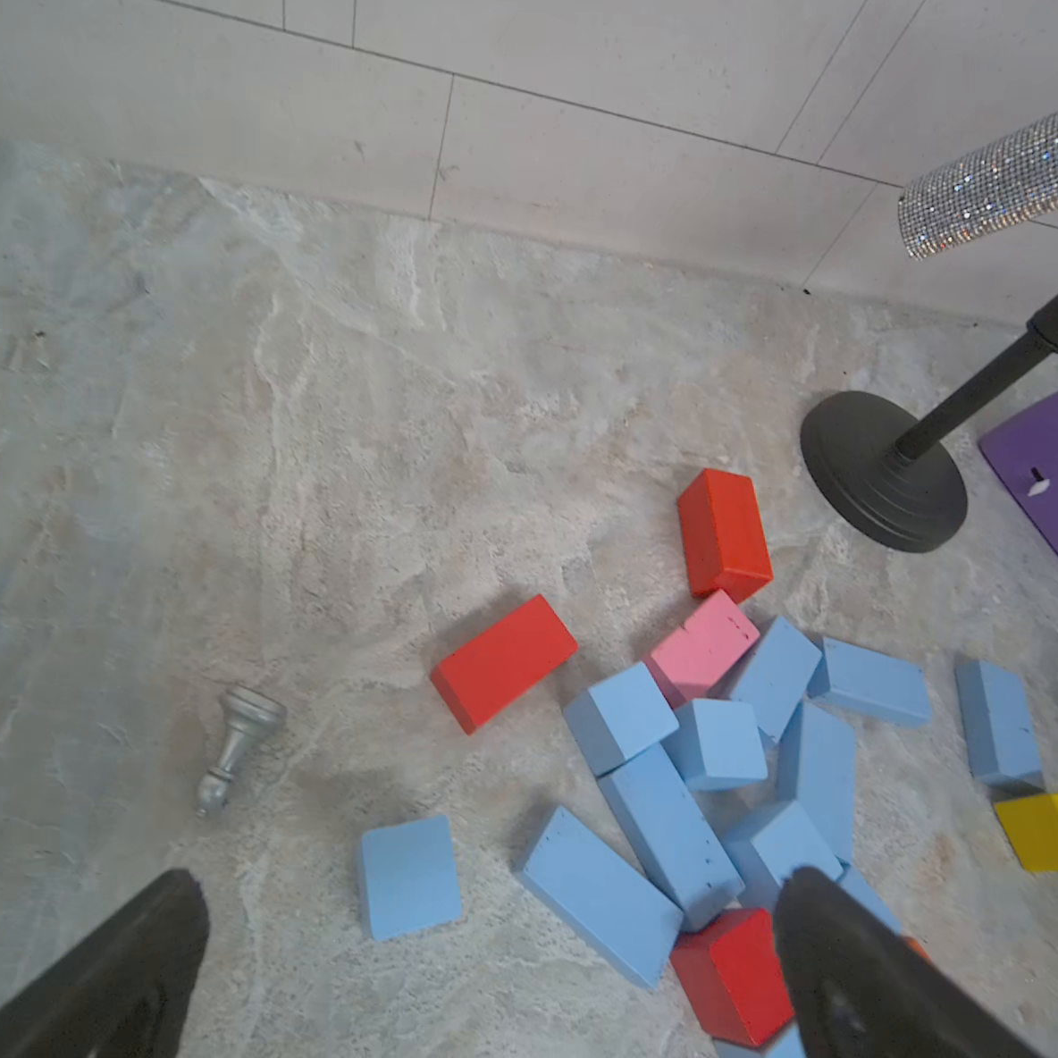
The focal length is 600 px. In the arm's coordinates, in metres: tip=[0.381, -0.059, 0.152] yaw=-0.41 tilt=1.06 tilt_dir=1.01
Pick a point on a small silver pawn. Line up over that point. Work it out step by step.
Small silver pawn: at (238, 747)
Spot straight below the gripper: (401, 921)
Error right in the image ≈ -0.059 m
Error up in the image ≈ 0.048 m
Image right, in the arm's axes = (cos(yaw), sin(yaw)) = (cos(-0.41), sin(-0.41)) = (0.917, -0.399)
Image up, in the arm's axes = (-sin(yaw), cos(yaw)) = (0.399, 0.917)
Move = error right × image right + error up × image up = -0.059 × (0.917, -0.399) + 0.048 × (0.399, 0.917) = (-0.035, 0.068) m
New position = tip + move = (0.381, -0.059) + (-0.035, 0.068) = (0.346, 0.009) m
Length of the move = √((-0.035)² + 0.068²) = 0.076 m
Lined up before moving (within 0.02 m)? 0.076 ≥ 0.02, so no
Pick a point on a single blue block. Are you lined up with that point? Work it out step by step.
Single blue block: at (407, 877)
Spot straight below the gripper: (401, 921)
Error right in the image ≈ 0.001 m
Error up in the image ≈ 0.011 m
Image right, in the arm's axes = (cos(yaw), sin(yaw)) = (cos(-0.41), sin(-0.41)) = (0.917, -0.399)
Image up, in the arm's axes = (-sin(yaw), cos(yaw)) = (0.399, 0.917)
Move = error right × image right + error up × image up = 0.001 × (0.917, -0.399) + 0.011 × (0.399, 0.917) = (0.005, 0.010) m
New position = tip + move = (0.381, -0.059) + (0.005, 0.010) = (0.386, -0.049) m
Length of the move = √(0.005² + 0.010²) = 0.011 m
Lined up (within 0.02 m)? 0.011 < 0.02, so yes
